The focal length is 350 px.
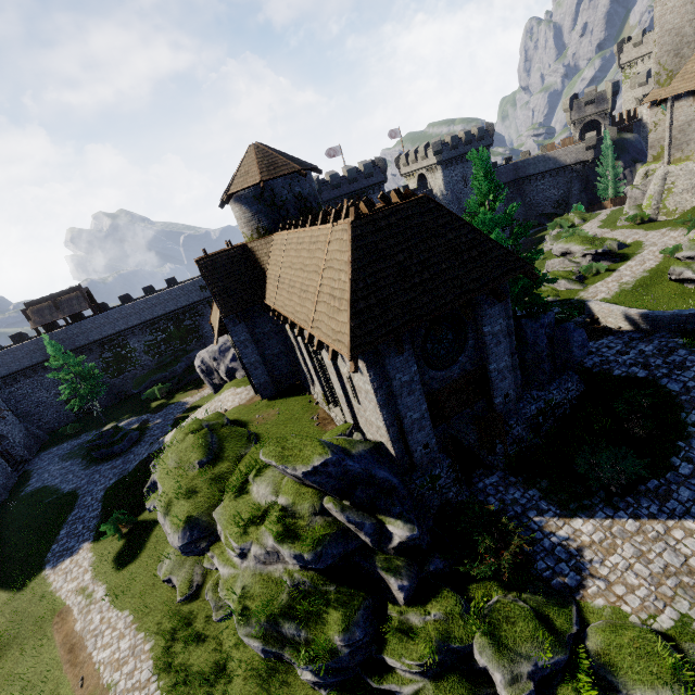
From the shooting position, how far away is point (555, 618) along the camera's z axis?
369 inches

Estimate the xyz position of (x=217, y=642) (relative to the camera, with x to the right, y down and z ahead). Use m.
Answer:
(-5.09, 11.57, 13.64)

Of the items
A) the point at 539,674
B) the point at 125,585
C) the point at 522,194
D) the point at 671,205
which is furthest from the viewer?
the point at 522,194

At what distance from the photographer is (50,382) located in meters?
41.2

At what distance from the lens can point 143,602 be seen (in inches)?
642

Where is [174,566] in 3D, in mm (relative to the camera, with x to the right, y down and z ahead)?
(-8364, 10567, 16781)

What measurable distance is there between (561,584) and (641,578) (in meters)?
2.11

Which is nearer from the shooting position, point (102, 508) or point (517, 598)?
point (517, 598)

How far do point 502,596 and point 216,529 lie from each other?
1037cm

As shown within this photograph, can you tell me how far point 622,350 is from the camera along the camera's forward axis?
15.7 meters

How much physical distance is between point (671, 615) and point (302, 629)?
1000cm

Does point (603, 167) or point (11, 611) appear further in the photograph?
point (603, 167)

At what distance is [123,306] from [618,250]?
51.8 metres

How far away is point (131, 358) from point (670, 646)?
5047 centimetres

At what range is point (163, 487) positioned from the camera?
16.5 meters

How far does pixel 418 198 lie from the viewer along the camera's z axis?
11.5 m

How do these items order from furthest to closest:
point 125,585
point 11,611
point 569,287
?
point 569,287, point 11,611, point 125,585

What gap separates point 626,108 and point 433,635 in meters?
90.2

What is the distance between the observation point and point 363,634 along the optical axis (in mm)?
9938

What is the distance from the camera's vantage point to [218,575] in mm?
13992

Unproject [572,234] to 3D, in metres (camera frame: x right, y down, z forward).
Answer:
(23.81, -11.99, 36.72)

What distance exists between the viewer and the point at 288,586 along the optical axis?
11.0 meters

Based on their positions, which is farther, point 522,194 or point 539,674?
point 522,194
